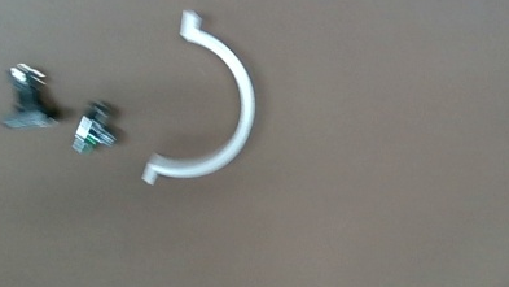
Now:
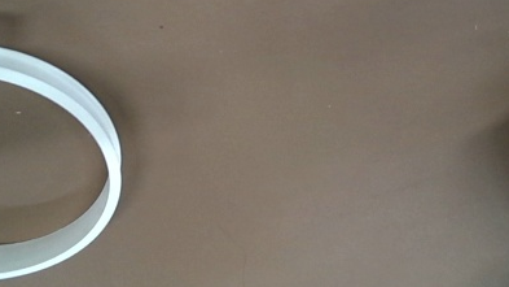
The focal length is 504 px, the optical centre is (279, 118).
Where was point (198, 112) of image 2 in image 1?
[301, 83]
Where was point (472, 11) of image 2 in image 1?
[486, 30]
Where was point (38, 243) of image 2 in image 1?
[197, 160]
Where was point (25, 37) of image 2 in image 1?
[213, 27]
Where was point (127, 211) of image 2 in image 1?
[252, 149]
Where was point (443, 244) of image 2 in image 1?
[493, 234]
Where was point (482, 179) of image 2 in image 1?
out of view
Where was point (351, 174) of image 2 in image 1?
[406, 148]
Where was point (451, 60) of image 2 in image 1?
[475, 65]
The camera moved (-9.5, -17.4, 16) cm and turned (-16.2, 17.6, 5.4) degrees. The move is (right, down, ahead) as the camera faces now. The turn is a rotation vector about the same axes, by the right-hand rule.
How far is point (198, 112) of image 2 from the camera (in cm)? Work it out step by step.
Match in image 1: (301, 83)
Lens distortion: small
Corrected for the turn = (301, 83) rotated by (16.2, -17.6, -5.4) degrees = (127, -67)
Parallax in y = -67 − 112 = -179 px
Pixels from centre = -67 − 118 = -185 px
Depth = (focal length × move down − pixels from centre × move ahead) / parallax = (504 × (-17.4) − (-185) × 16) / (-179) = (-8769.6 − (-2960)) / (-179) = -5809.6 / (-179) = 32.5 cm
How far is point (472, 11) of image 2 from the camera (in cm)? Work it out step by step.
Match in image 1: (486, 30)
Lens distortion: small
Corrected for the turn = (486, 30) rotated by (16.2, -17.6, -5.4) degrees = (315, -130)
Parallax in x = 315 − 472 = -157 px
Pixels from centre = 315 − 279 = 36 px
Depth = (focal length × move right − pixels from centre × move ahead) / parallax = (504 × (-9.5) − 36 × 16) / (-157) = (-4788 − 576) / (-157) = -5364 / (-157) = 34.2 cm
